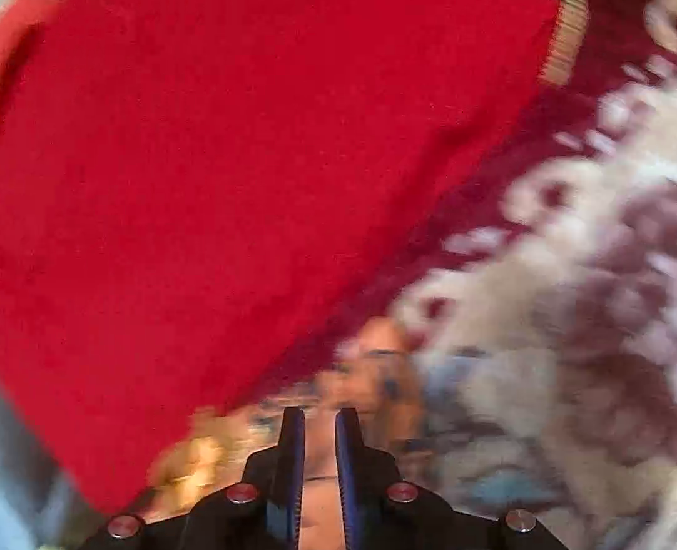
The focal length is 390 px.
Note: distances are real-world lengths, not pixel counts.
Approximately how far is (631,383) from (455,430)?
8.0 cm

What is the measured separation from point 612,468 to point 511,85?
22.3 centimetres

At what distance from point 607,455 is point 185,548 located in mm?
132

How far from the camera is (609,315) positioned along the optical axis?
12.5cm

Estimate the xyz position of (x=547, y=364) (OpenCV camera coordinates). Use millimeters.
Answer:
(86, 34, 137)

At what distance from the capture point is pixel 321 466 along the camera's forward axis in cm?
16.3

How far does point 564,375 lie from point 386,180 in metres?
0.16

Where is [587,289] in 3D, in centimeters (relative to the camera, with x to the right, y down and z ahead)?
(10.6, 0.3, 13.8)

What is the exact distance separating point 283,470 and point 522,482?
3.89 inches

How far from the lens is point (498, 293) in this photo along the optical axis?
17.3cm

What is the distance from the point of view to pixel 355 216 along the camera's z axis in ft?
0.83

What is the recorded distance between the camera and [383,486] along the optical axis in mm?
76

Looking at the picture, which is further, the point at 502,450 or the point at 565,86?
the point at 565,86

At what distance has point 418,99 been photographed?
0.23 meters

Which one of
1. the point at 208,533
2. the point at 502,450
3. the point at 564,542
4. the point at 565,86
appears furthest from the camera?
the point at 565,86

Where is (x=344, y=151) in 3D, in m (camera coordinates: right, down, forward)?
(0.005, -0.083, 0.249)

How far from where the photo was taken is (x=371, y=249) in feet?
0.82

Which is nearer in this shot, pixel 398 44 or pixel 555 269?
pixel 555 269

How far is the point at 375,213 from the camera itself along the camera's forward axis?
9.76 inches

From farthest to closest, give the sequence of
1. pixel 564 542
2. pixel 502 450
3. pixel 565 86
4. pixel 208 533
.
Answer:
1. pixel 565 86
2. pixel 502 450
3. pixel 564 542
4. pixel 208 533

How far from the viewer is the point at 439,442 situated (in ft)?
0.51

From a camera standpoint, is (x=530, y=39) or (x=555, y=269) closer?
(x=555, y=269)

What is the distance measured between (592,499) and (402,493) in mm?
86
